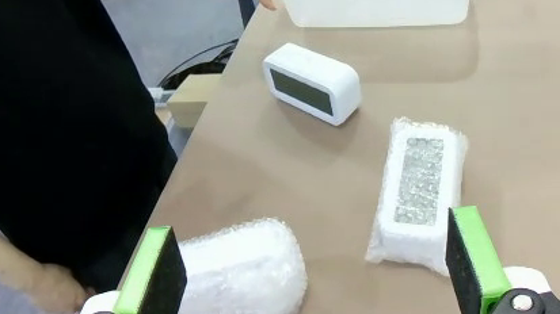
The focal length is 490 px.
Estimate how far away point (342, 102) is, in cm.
61.6
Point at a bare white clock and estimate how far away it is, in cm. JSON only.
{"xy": [313, 81], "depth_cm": 61.4}
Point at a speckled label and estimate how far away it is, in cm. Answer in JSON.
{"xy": [416, 191], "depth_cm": 48.0}
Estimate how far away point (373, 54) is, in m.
0.737
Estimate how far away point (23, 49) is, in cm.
51.9
